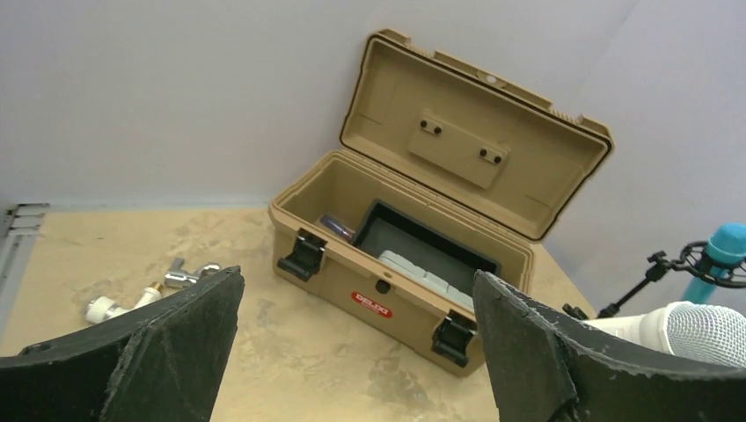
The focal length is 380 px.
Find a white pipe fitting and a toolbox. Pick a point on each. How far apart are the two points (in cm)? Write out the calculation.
White pipe fitting: at (105, 309), depth ≈ 55.0 cm
Toolbox: at (457, 171), depth ≈ 72.3 cm
Gap in the image plane ≈ 59.5 cm
Depth gap = 72.3 - 55.0 = 17.3 cm
Straight-line distance = √(gap in the image plane² + depth gap²) = √(59.5² + 17.3²) = 62.0 cm
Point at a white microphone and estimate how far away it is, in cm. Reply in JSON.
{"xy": [687, 330], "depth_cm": 24.8}
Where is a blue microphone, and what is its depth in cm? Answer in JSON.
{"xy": [726, 243], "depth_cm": 56.7}
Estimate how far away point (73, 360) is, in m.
0.063
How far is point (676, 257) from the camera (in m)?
0.776
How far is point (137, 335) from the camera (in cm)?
8.1
